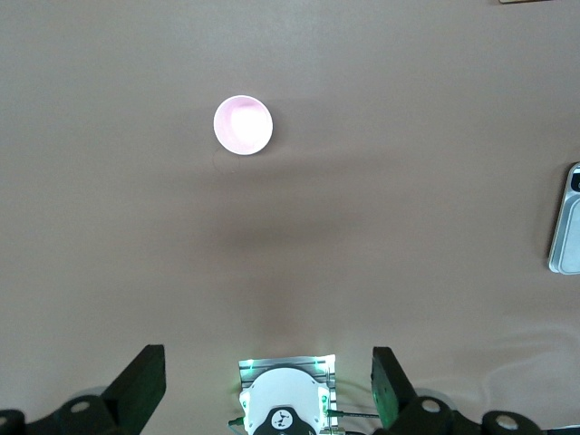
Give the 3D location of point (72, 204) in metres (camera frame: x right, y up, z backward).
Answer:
(-0.362, 0.028, -0.574)

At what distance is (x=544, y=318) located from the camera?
694 millimetres

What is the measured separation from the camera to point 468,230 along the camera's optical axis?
24.25 inches

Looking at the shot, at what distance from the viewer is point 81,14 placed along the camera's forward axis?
47.4 cm

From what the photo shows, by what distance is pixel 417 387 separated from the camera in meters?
0.753

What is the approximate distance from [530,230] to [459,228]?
0.132 metres

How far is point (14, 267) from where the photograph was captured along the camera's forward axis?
613mm

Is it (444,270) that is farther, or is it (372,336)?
(372,336)

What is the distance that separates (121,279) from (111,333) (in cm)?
12.8

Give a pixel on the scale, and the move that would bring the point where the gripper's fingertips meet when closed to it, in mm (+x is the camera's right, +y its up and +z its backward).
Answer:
(566, 219), offset (476, 65, -427)

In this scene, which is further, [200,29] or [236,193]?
[236,193]

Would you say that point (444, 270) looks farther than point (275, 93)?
Yes

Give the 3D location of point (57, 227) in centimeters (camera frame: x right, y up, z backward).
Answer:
(-39.7, -0.9, -58.8)

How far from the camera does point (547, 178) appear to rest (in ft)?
1.918

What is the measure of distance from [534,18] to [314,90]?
324 millimetres

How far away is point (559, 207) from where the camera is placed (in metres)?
0.604

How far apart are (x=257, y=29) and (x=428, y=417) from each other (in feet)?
1.691

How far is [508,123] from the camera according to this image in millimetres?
549
